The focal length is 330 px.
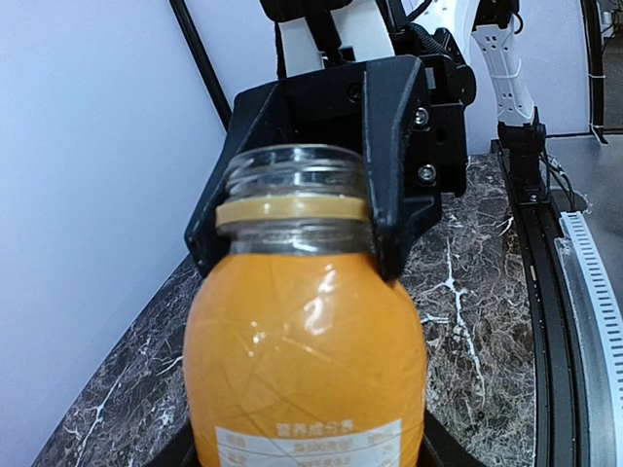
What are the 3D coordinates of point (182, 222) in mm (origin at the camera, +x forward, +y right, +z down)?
(811, -307, -31)

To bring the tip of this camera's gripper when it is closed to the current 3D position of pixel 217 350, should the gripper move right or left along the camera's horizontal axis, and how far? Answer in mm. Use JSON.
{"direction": "left", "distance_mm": 18}

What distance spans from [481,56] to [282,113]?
0.752 meters

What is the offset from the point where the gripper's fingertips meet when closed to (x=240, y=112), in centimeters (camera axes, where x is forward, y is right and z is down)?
(2.5, -2.6, -9.9)

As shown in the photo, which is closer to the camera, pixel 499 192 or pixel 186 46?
pixel 499 192

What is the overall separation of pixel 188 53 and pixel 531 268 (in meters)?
0.973

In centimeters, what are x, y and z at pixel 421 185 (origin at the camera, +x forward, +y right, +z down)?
(11.6, 4.3, -1.8)

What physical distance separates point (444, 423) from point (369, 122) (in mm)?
328

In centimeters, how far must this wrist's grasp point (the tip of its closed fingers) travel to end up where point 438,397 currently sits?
29.1

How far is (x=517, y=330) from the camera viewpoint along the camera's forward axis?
33.4 cm

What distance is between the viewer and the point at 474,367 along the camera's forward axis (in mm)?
323

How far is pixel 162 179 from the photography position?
0.758 metres

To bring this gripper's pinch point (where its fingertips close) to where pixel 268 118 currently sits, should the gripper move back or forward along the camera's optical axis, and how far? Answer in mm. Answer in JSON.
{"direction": "forward", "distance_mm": 24}

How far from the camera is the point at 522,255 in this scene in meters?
0.424

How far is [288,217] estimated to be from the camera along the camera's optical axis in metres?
0.063

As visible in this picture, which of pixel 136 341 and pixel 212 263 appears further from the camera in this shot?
pixel 136 341

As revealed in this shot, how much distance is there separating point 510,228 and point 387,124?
0.506m

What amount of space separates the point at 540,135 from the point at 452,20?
0.356 meters

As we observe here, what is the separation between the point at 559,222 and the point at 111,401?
805 mm

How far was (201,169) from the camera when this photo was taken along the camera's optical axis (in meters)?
0.877

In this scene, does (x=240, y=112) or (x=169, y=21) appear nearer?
(x=240, y=112)

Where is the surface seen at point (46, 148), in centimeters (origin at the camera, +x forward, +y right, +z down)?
(49.4, -49.4, -16.5)

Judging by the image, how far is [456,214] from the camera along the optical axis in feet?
1.828

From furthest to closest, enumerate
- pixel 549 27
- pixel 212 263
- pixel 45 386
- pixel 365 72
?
pixel 549 27
pixel 45 386
pixel 365 72
pixel 212 263

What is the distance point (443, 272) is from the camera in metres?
0.460

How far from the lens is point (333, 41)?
123mm

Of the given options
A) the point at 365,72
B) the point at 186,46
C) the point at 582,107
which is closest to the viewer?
the point at 365,72
